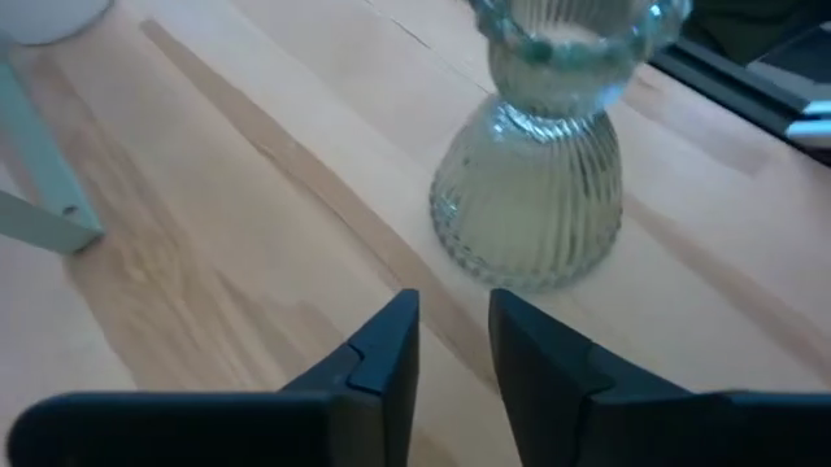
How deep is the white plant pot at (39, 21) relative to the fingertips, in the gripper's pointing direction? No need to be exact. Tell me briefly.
16 cm ahead.
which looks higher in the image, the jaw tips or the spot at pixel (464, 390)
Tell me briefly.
In the image, the jaw tips appear higher than the spot at pixel (464, 390).
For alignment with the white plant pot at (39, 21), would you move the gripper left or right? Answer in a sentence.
Pretty sure it's left.
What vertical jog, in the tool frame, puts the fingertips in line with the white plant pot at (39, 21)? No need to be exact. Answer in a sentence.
Move 9 cm up.
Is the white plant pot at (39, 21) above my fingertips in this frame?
Yes.
